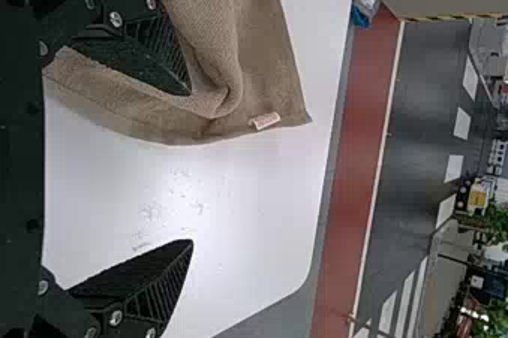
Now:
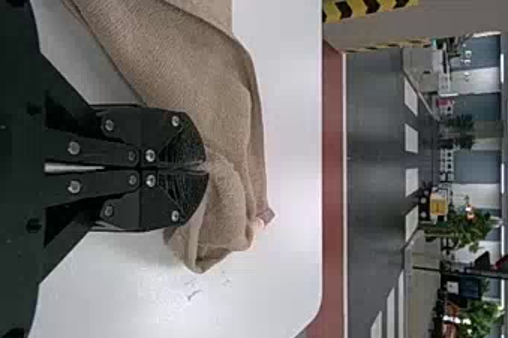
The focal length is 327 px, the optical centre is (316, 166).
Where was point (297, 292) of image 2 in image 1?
[277, 263]
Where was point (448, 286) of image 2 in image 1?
[473, 280]
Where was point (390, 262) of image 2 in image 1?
[415, 245]
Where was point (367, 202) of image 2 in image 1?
[401, 182]
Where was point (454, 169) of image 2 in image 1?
[504, 163]
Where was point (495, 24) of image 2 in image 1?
out of view
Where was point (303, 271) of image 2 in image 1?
[288, 242]
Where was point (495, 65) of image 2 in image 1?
out of view
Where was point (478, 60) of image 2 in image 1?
out of view
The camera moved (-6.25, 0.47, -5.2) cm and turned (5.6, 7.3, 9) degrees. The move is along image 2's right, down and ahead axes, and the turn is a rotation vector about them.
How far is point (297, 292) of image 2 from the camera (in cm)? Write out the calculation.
Same point in image 1: (277, 263)
Lens distortion: small
Without the rotation = (277, 263) rotated by (-5.6, -7.3, -9) degrees = (251, 310)
Shift in x = 251 - 297 = -46 px
Pixels from centre = 251 - 316 = -65 px
Depth = (focal length * move right - pixels from centre * move ahead) / shift = (327 * (-6.25) - (-65) * (-5.2)) / (-46) = (-2043.75 - 338) / (-46) = -2381.75 / (-46) = 51.8 cm
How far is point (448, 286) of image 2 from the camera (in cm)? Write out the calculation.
Same point in image 1: (473, 280)
Lens distortion: small
Without the rotation = (473, 280) rotated by (-5.6, -7.3, -9) degrees = (447, 287)
Shift in x = 447 - 448 = -1 px, too small to triangulate
Estimated depth ~ 1219.3 cm
